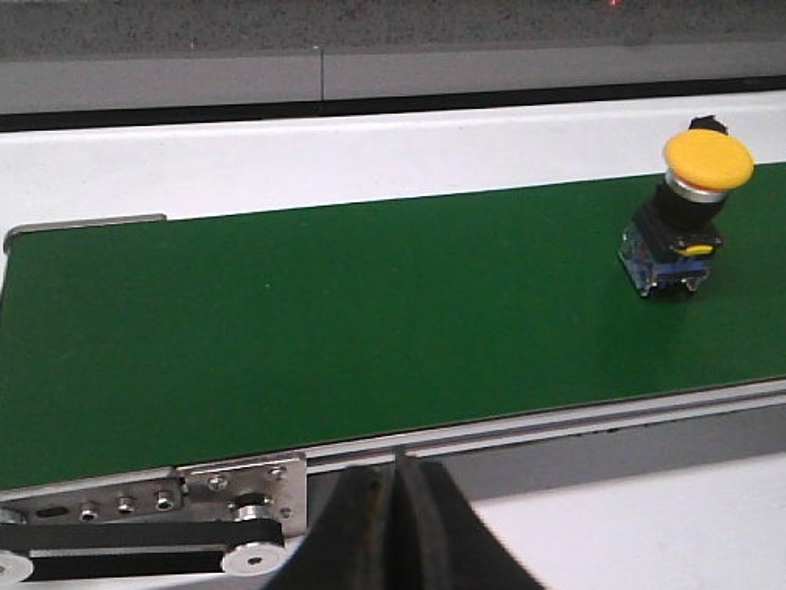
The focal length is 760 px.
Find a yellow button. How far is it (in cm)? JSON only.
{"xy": [707, 159], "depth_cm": 33.1}
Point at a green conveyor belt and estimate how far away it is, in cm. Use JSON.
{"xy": [206, 338], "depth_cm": 35.0}
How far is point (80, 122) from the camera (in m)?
0.558
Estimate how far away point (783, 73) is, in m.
0.640
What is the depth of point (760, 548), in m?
0.375
